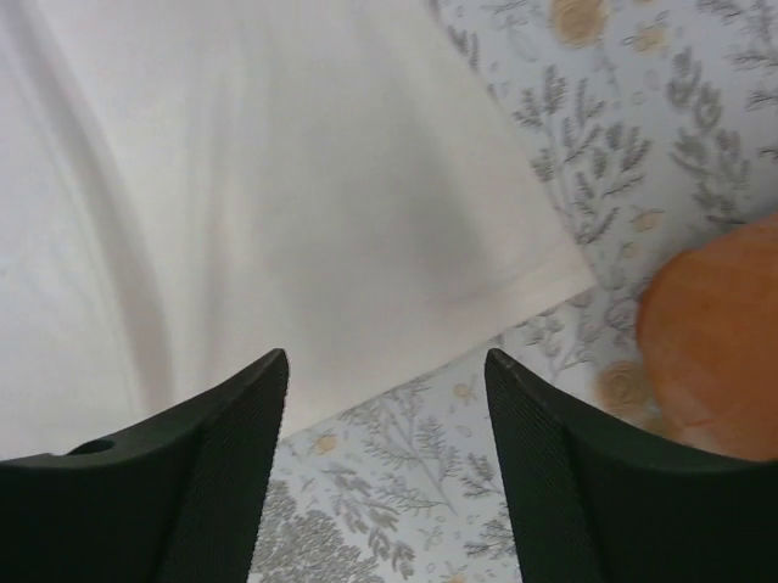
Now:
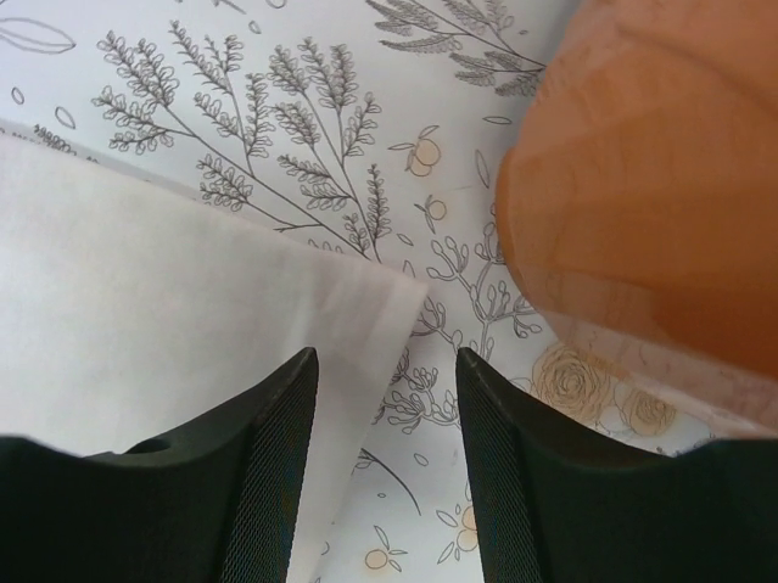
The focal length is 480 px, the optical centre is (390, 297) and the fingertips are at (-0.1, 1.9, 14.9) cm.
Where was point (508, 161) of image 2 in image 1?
[684, 254]
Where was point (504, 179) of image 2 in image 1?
[675, 262]
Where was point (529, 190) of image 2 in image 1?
[688, 276]
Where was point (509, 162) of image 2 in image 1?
[685, 255]
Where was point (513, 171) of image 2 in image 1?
[684, 261]
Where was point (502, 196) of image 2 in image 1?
[667, 269]
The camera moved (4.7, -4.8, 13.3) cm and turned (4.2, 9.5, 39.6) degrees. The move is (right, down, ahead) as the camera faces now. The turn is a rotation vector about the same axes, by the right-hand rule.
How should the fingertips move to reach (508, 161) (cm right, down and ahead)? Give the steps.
In image 1: (684, 254)
Lens distortion: too large to triangulate
Depth ≈ 16.3 cm
Right of the camera = (x - centre x) × depth / focal length = (508 - 390) × 16.3 / 480 = 4.0 cm
Down from the camera = (y - centre y) × depth / focal length = (161 - 297) × 16.3 / 480 = -4.6 cm
From the fingertips = (right, down, depth) - fingertips = (4.0, -4.6, 16.3) - (-0.1, 1.9, 14.9) = (4.1, -6.5, 1.4) cm
Would closing now pinch that exact spot? no
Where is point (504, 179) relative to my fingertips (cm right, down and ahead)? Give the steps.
In image 1: (675, 262)
Lens distortion: too large to triangulate
Depth ≈ 16.4 cm
Right of the camera = (x - centre x) × depth / focal length = (504 - 390) × 16.4 / 480 = 3.9 cm
Down from the camera = (y - centre y) × depth / focal length = (179 - 297) × 16.4 / 480 = -4.0 cm
From the fingertips = (right, down, depth) - fingertips = (3.9, -4.0, 16.4) - (-0.1, 1.9, 14.9) = (4.0, -5.9, 1.5) cm
Would closing now pinch that exact spot? no
